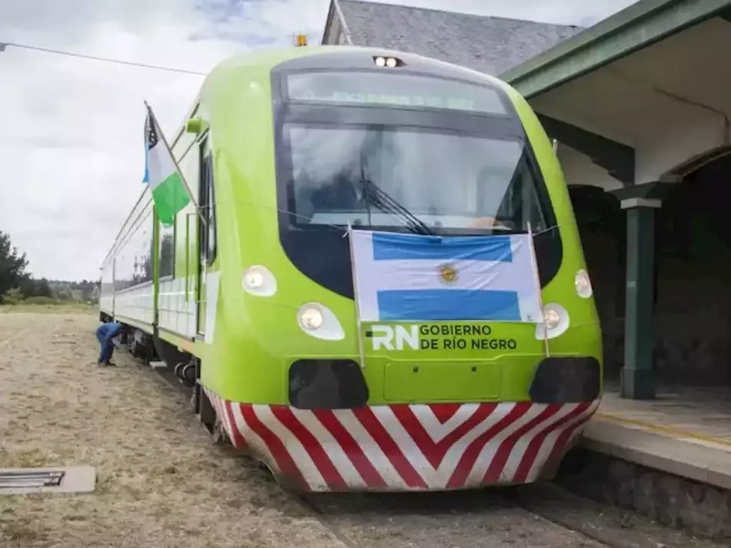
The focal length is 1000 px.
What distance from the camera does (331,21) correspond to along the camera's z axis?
73.9 feet

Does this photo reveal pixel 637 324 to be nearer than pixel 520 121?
No

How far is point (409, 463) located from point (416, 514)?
53 cm

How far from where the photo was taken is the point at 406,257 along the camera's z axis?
20.1ft

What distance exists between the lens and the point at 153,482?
7097 mm

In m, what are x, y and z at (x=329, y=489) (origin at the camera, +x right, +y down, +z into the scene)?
(-0.22, 1.29, 5.97)

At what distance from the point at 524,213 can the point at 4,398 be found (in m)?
7.73

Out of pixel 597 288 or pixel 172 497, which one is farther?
pixel 597 288

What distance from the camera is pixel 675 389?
458 inches

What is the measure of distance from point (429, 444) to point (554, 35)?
18247 millimetres

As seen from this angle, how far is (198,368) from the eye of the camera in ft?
26.1

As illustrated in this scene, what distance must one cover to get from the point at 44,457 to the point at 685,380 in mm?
8405

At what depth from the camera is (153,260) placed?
11916 millimetres

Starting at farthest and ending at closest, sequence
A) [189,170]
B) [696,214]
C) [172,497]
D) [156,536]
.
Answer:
[696,214] → [189,170] → [172,497] → [156,536]

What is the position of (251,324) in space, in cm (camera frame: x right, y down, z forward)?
(-66, 29, 573)

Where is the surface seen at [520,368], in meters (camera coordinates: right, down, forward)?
(0.94, 0.57, 6.06)

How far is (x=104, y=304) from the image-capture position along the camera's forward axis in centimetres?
2831

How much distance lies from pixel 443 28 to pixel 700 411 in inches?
538

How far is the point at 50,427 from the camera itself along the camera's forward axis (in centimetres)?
953

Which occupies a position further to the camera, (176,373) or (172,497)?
(176,373)

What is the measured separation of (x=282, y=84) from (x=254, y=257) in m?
1.35

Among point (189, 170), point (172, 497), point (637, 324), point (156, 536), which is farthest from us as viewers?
point (637, 324)

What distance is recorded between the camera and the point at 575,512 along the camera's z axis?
6.61 meters
